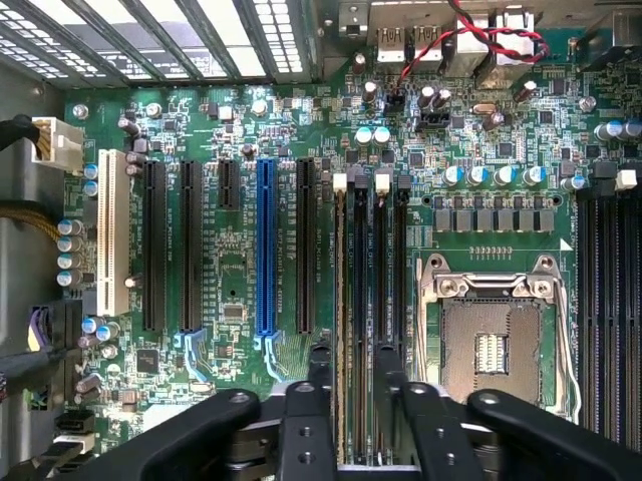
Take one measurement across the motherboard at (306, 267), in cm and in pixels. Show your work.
Real size ~ 27.2 cm
Edge pixels: (69, 297), (577, 233)
Apparent size = sqrt((577 - 69)**2 + (297 - 233)**2) = 512 px
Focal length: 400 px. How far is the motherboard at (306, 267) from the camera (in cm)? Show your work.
Distance from the camera = focal length * real size / apparent size = 400 * 27.2 / 512 = 21.2 cm
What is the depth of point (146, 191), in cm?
20.4
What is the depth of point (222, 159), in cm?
20.3
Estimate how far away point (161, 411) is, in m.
0.208
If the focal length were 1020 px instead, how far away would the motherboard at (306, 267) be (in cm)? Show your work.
Distance from the camera = focal length * real size / apparent size = 1020 * 27.2 / 512 = 54.2 cm
